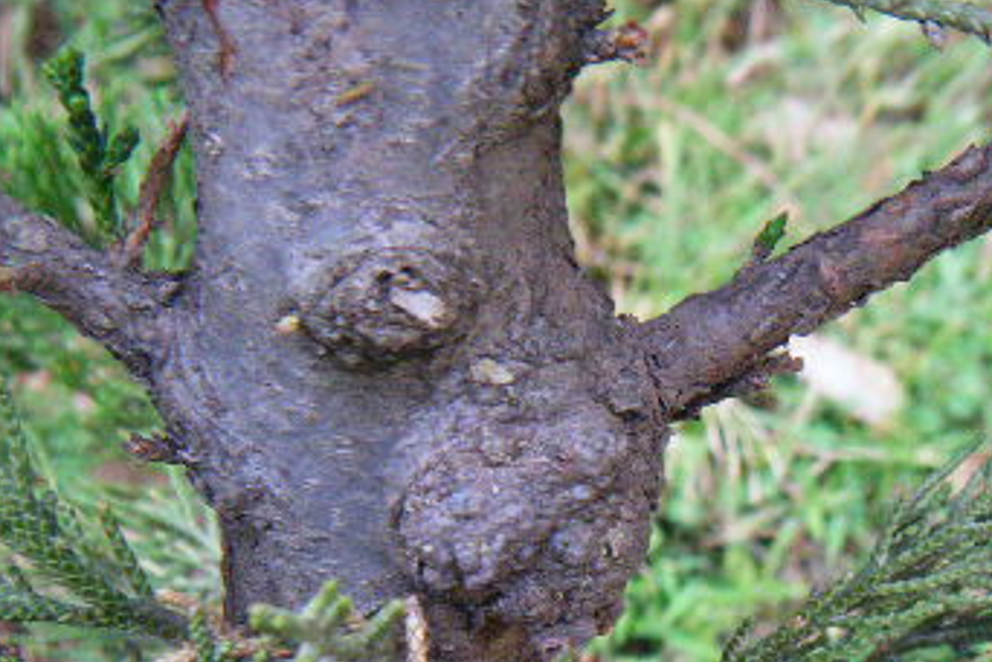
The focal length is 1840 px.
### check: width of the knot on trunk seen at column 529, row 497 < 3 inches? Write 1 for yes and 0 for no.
1

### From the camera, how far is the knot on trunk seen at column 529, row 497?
11.9 inches.

